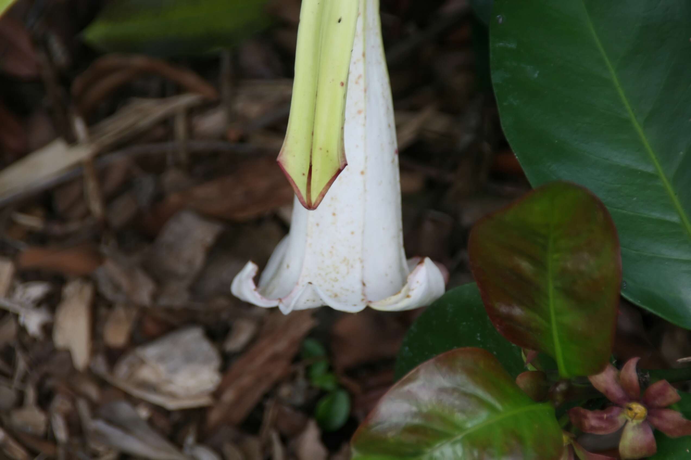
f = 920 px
The bark piece at (259, 367) width? (in centimeters) Leave out the unit.
2.0
If I'm looking through this camera, how far away is the bark piece at (259, 367)? (in centimeters) Leave out the unit.
42.7
how wide would u say the wood chip at (233, 194) is
(in centimeters) Leave out the unit.
2.3
Please estimate how far the wood chip at (233, 194) lies from the bark piece at (259, 367). (in centimeters) Leave out the unit.
8.9
Find the distance between the wood chip at (233, 194) and the camera. (in centimeters) Leave out the unit.
45.9
